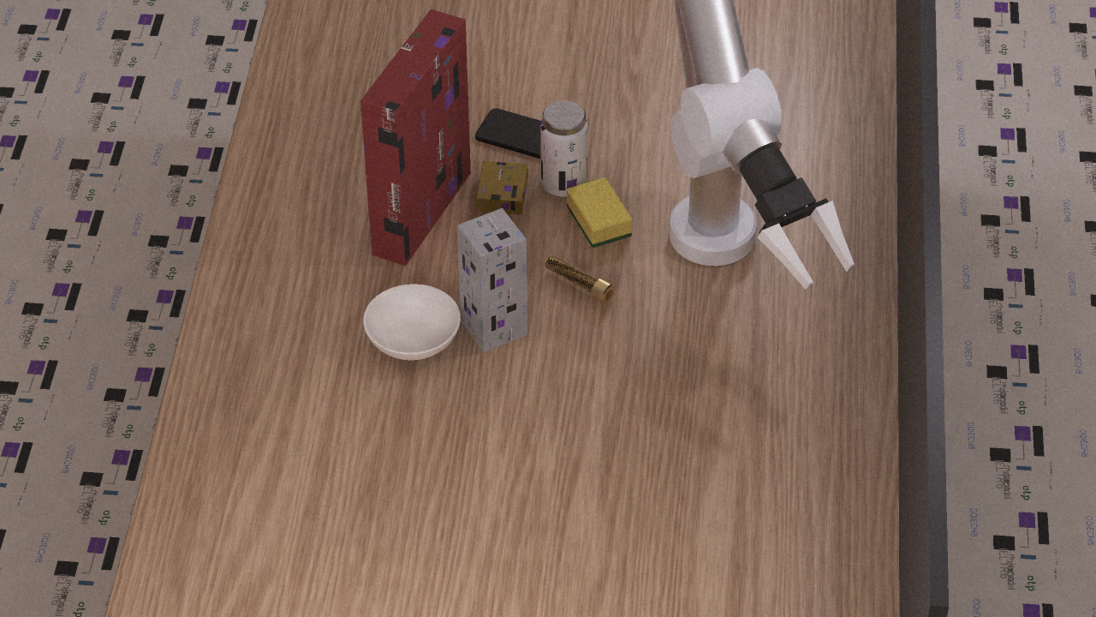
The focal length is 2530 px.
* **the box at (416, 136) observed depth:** 3.40 m
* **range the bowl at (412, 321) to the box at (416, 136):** 0.25 m
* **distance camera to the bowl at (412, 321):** 3.44 m
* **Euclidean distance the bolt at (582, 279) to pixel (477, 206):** 0.22 m
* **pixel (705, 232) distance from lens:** 3.50 m
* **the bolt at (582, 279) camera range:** 3.47 m
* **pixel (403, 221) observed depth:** 3.46 m
